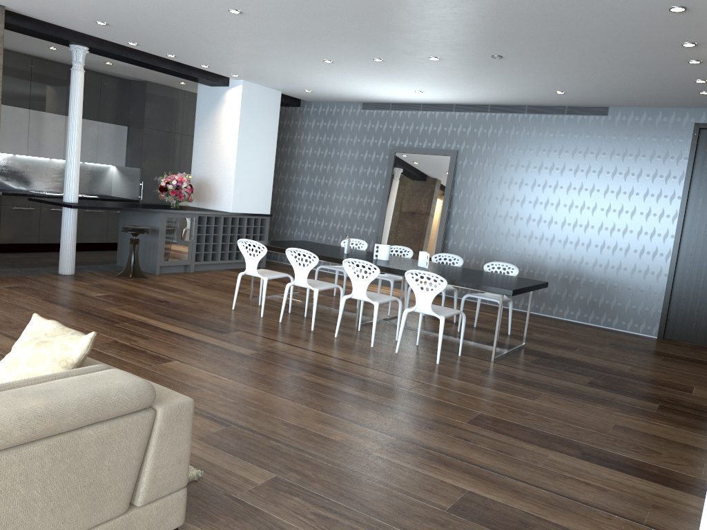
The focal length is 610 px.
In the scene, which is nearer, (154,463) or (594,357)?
(154,463)

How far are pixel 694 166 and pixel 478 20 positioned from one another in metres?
4.40

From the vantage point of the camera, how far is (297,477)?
312 cm

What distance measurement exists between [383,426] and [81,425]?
2.26 metres

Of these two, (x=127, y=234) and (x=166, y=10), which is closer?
(x=166, y=10)

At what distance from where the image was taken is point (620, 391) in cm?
536

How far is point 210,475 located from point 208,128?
776 cm

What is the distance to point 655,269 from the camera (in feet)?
26.5

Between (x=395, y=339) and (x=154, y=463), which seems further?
(x=395, y=339)

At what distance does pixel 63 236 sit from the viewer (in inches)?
311

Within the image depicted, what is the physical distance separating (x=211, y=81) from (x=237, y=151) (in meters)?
1.11

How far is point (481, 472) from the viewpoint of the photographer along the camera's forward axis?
342 centimetres

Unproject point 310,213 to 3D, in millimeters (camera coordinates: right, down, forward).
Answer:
(-784, -934, 11121)

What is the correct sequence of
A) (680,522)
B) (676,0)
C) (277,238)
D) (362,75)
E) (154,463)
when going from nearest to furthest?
(154,463)
(680,522)
(676,0)
(362,75)
(277,238)

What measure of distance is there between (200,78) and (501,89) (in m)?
4.39

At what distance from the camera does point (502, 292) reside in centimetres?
574

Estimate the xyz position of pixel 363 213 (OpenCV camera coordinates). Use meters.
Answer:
(0.17, -0.88, 10.51)

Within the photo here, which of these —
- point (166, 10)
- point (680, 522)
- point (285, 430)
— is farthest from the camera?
point (166, 10)

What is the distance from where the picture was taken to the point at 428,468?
3398 mm

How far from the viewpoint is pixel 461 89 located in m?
8.26

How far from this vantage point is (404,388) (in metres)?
4.77

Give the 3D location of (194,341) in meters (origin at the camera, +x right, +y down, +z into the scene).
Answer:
(-1.41, 0.68, 5.43)

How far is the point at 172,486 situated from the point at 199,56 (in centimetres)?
679
